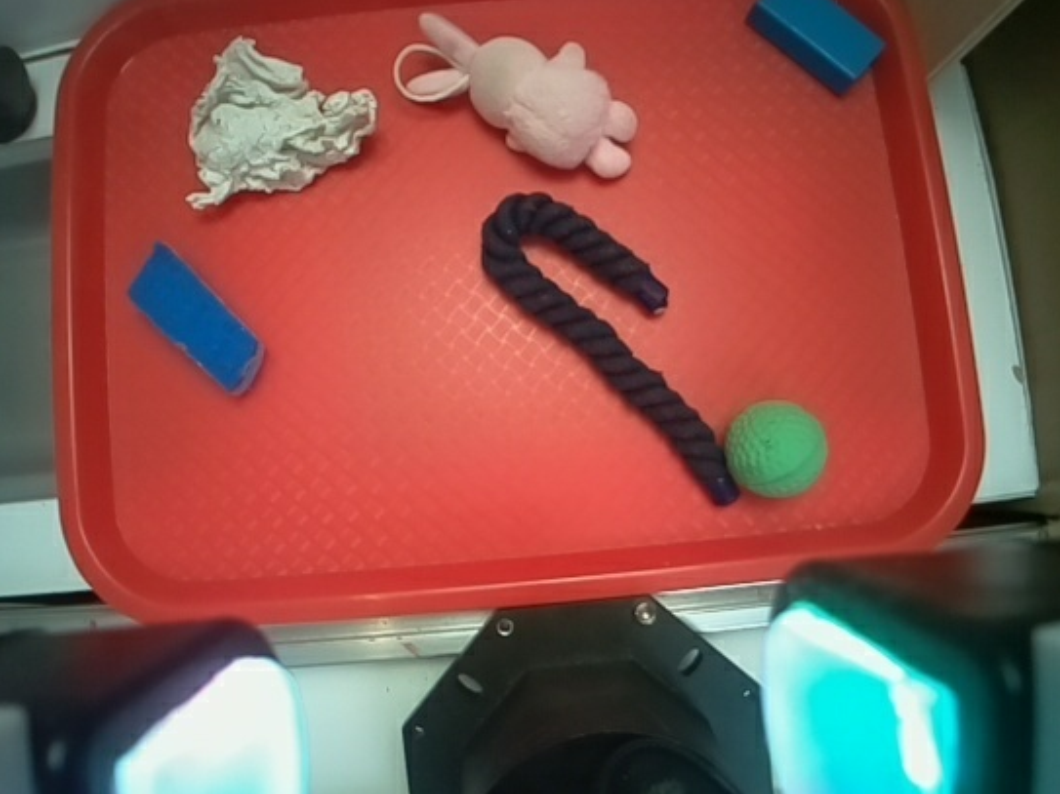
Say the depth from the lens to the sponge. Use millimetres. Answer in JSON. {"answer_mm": 270}
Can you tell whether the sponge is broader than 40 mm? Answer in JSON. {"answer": false}
